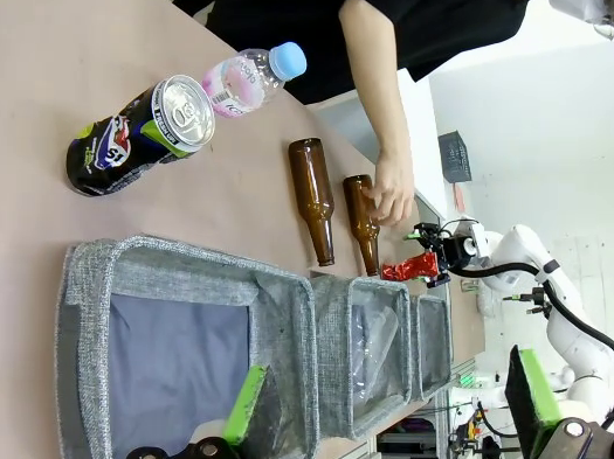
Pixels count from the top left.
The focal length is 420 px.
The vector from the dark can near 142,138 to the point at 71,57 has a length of 0.155 meters.
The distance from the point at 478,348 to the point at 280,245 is 2.304 meters.
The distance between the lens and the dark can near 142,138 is 0.280 meters.
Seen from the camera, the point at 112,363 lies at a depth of 0.326 meters.
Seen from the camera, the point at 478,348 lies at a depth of 2.464 meters.
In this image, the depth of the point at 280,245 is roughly 0.590 meters.
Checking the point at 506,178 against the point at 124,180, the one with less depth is the point at 124,180.
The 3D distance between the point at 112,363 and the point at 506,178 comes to 3.602 meters.
